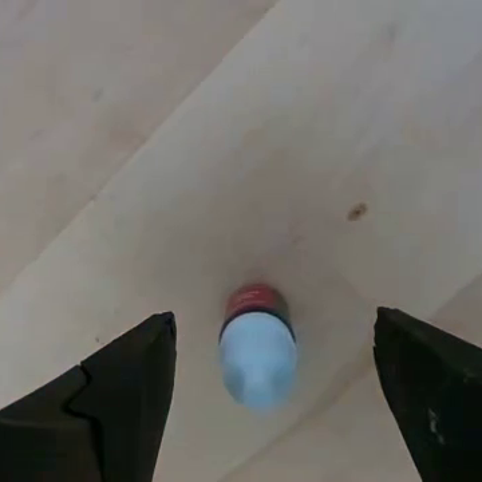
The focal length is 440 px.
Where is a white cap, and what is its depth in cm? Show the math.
Pixel: (259, 350)
Endpoints: (258, 312), (258, 410)
Size in the image = 410 - 312 = 98 px
Physical size ≈ 2.4 cm
Distance from the camera = focal length · physical size / size in the image = 440 · 2.4 / 98 = 10.8 cm
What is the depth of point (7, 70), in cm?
12.7
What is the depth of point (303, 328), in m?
0.14
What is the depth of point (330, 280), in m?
0.13
